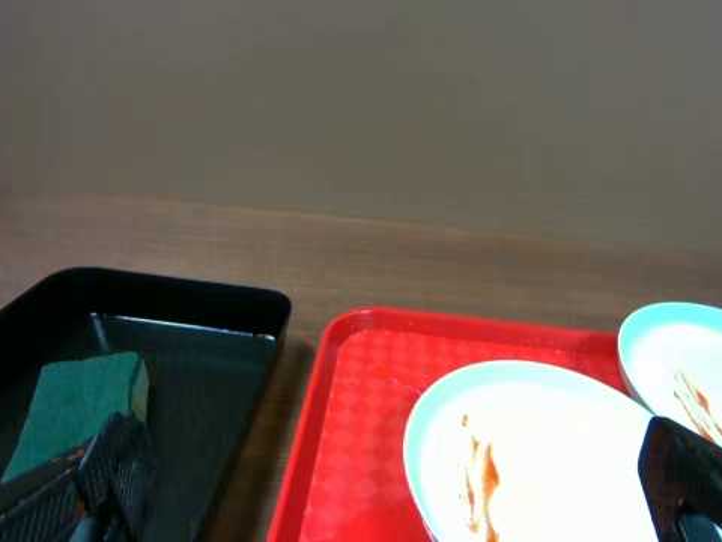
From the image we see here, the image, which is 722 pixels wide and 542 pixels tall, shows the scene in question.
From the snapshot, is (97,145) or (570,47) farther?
(97,145)

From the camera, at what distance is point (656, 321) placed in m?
0.395

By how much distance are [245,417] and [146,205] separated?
39.9 centimetres

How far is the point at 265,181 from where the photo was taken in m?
0.598

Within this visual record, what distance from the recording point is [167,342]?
1.239ft

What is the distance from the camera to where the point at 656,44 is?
0.501 meters

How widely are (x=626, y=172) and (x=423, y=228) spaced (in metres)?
0.259

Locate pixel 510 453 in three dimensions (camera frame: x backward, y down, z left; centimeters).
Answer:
(-29.9, 11.5, -9.4)

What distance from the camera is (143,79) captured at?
1.786 feet

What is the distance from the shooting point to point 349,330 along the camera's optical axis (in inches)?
15.62

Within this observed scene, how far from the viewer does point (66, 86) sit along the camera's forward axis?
0.554m

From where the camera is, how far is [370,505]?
10.56 inches

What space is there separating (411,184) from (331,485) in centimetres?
39.8

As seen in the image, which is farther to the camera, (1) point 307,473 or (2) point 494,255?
(2) point 494,255

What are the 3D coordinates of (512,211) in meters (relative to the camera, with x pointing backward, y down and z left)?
(-0.606, -0.075, -0.192)

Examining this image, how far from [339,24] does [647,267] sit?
0.445 m

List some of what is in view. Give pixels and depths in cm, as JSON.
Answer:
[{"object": "sponge", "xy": [81, 407], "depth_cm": 28.3}]

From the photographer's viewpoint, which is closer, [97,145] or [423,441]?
[423,441]
